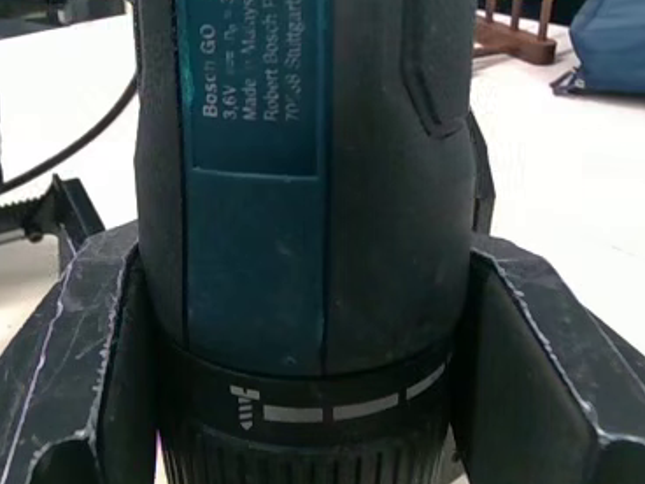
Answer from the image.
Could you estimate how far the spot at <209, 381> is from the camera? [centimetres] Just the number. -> 7.4
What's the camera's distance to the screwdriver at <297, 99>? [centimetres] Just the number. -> 6.2
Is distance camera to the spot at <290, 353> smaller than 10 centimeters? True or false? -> True
